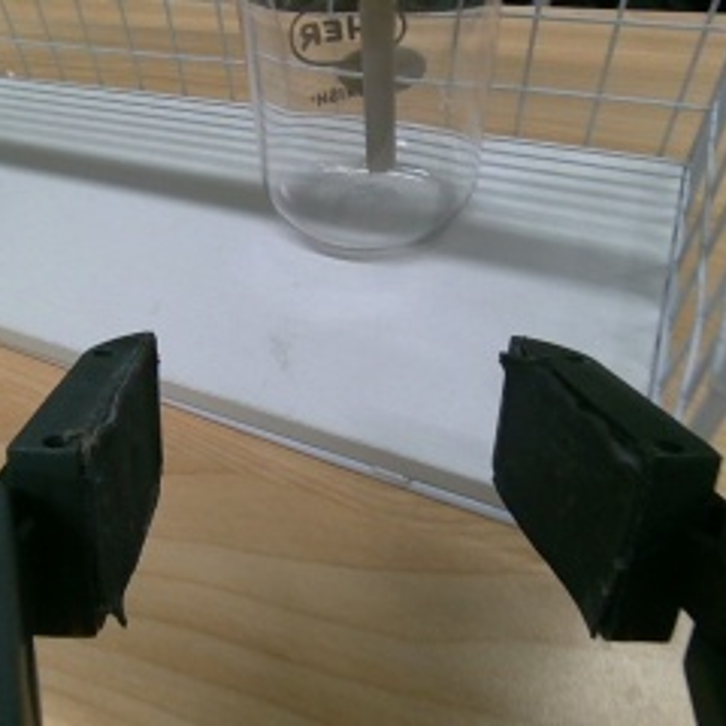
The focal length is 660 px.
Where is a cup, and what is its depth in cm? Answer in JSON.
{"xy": [370, 68], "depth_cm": 17.4}
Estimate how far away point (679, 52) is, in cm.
31.6
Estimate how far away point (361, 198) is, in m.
0.20
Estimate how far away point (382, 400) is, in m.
0.18
